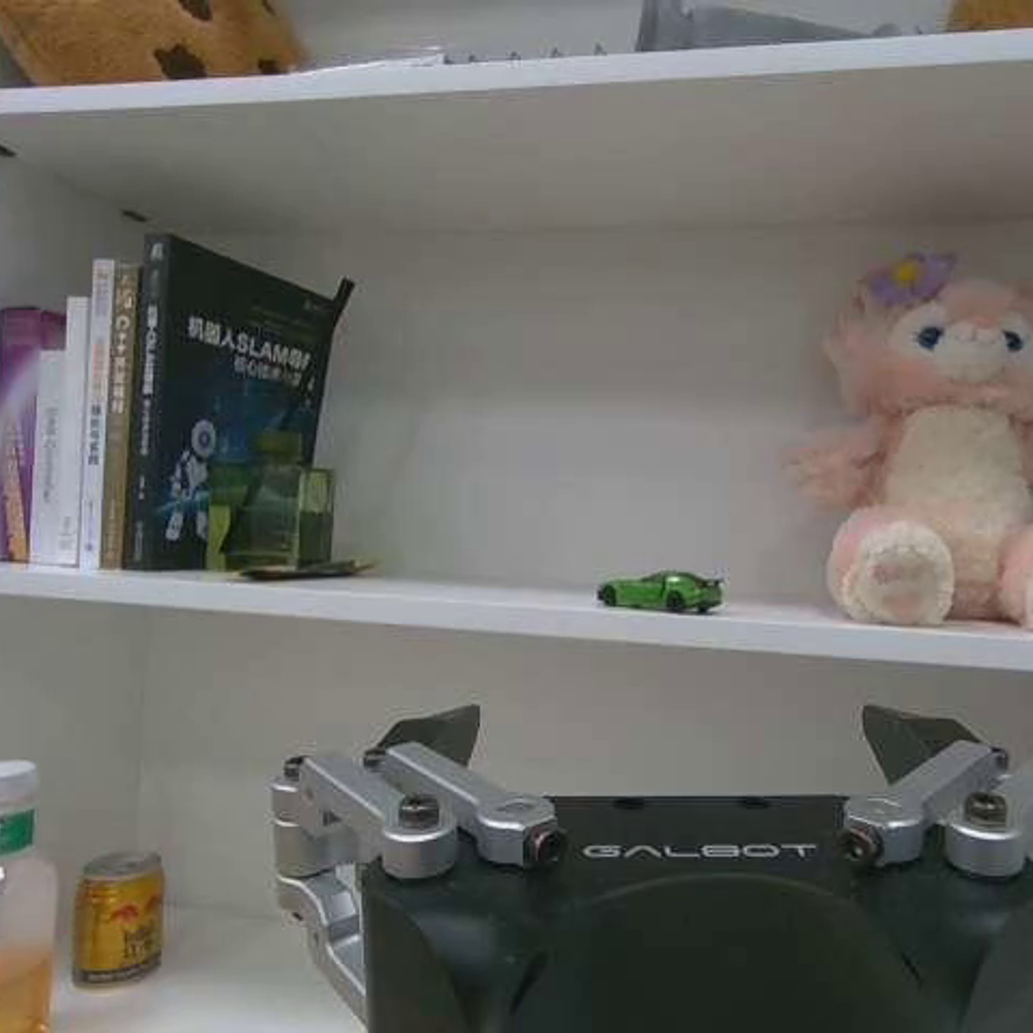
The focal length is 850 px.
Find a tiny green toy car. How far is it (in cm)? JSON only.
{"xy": [672, 590], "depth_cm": 51.5}
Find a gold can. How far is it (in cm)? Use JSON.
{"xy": [121, 887], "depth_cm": 68.6}
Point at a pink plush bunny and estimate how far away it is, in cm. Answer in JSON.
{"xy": [958, 371], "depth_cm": 58.1}
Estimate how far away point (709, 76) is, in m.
0.503
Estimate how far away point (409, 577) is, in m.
0.738
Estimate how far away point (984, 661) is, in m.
0.472
